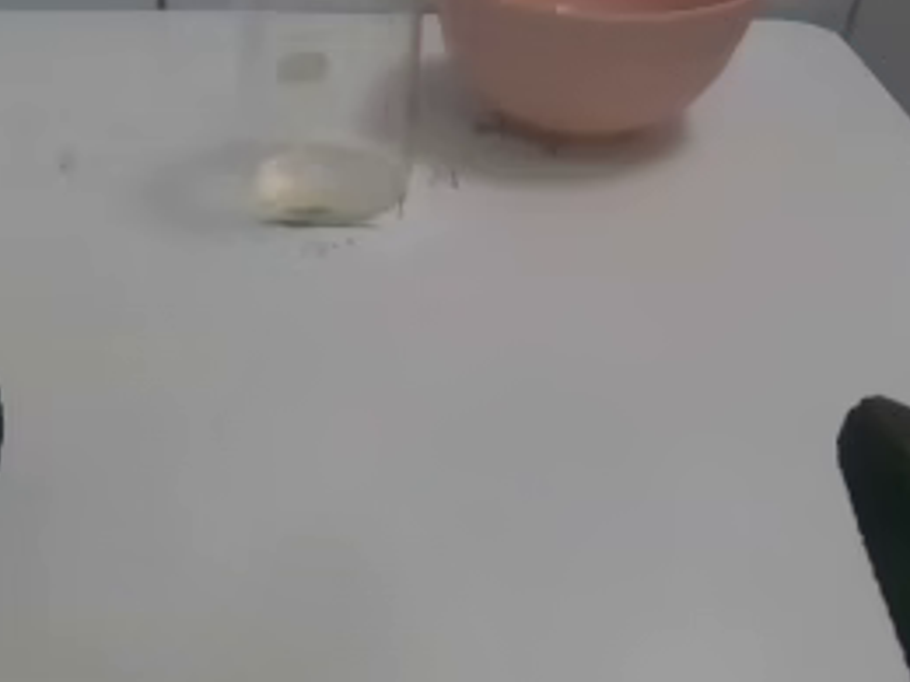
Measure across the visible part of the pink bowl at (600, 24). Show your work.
True span ≈ 12.6 cm
Opposite edges: (442, 24), (747, 24)
Span in pixels = 747 − 442 = 305 px
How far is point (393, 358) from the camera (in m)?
0.403
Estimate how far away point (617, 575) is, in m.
0.326
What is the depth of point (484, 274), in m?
0.445
